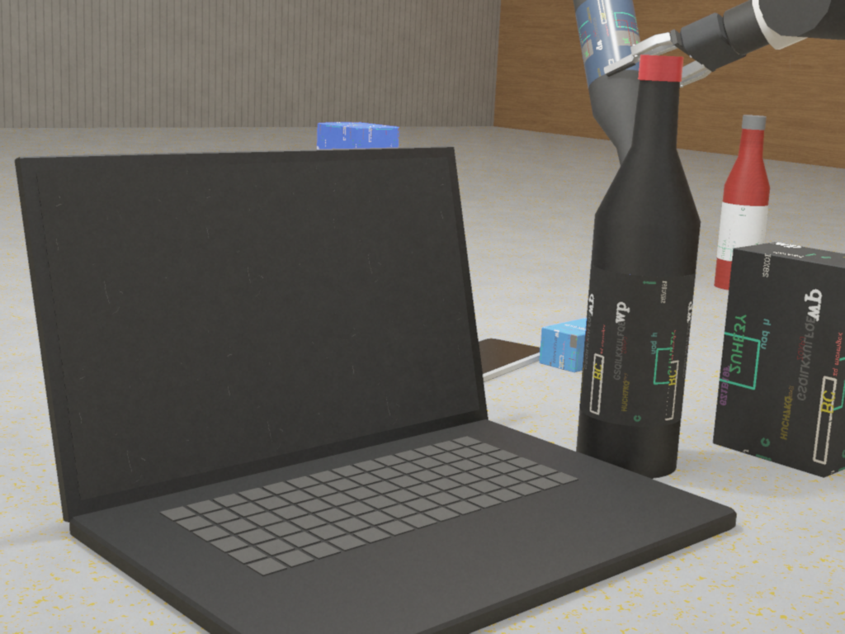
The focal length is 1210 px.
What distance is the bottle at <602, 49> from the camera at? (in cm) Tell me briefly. About 153.4 centimetres.
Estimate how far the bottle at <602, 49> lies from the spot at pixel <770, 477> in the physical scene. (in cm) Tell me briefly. Roughly 78.7 centimetres.
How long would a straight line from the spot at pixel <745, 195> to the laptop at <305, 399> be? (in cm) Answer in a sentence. That's roughly 92.3 centimetres.
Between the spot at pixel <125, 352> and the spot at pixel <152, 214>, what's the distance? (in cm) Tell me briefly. 9.2 centimetres
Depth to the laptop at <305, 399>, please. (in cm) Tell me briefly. Roughly 84.7 centimetres.
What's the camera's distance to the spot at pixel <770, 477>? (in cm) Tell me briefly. Roughly 89.5 centimetres.
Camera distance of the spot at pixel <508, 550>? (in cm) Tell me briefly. Around 71.2 centimetres.
